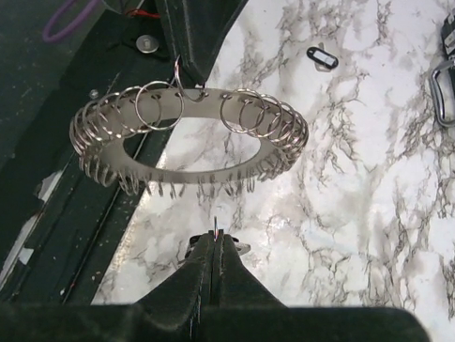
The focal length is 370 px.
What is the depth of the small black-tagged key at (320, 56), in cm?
52.2
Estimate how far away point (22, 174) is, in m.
0.406
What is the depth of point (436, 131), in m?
0.509
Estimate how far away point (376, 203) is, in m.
0.455
